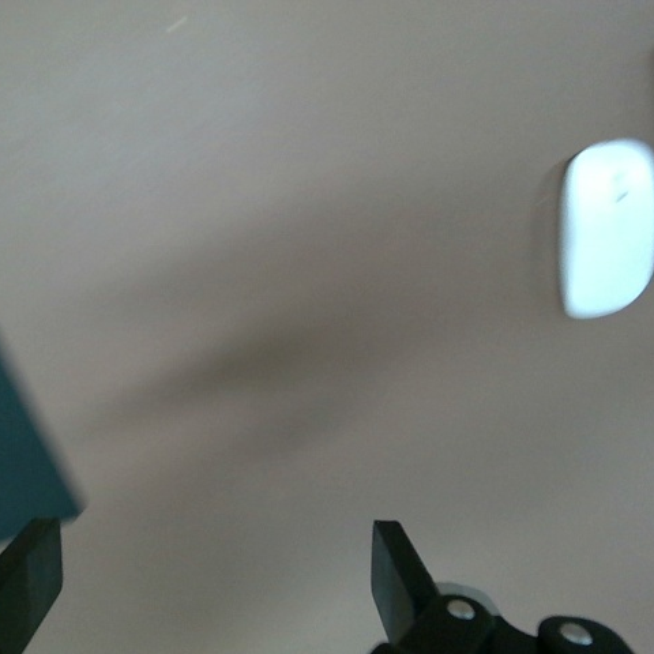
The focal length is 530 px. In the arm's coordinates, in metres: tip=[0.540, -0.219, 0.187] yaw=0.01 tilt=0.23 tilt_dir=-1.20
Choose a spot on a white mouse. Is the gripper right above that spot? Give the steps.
White mouse: at (611, 191)
Where the gripper would land: (210, 338)
Error right in the picture ≈ 0.253 m
Error up in the picture ≈ 0.092 m
Picture right, in the arm's axes = (cos(yaw), sin(yaw)) = (cos(0.01), sin(0.01)) = (1.000, 0.010)
Picture up, in the arm's axes = (-sin(yaw), cos(yaw)) = (-0.010, 1.000)
Move = error right × picture right + error up × picture up = 0.253 × (1.000, 0.010) + 0.092 × (-0.010, 1.000) = (0.252, 0.095) m
New position = tip + move = (0.540, -0.219) + (0.252, 0.095) = (0.792, -0.124) m
Distance to move = √(0.252² + 0.095²) = 0.269 m
Lined up (within 0.02 m)? 0.269 ≥ 0.02, so no
